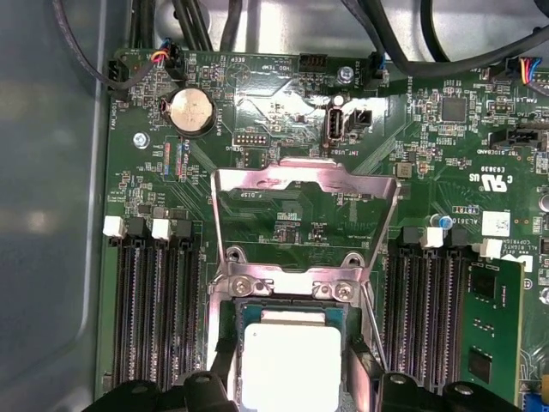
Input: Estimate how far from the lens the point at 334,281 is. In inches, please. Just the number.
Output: 6.1
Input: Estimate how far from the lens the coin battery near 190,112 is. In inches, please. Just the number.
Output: 6.1
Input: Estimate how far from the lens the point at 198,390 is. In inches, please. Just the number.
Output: 3.8
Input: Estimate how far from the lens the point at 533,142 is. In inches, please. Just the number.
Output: 6.2
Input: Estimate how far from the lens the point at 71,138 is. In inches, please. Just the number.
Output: 5.4
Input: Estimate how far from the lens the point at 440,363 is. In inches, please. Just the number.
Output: 6.1
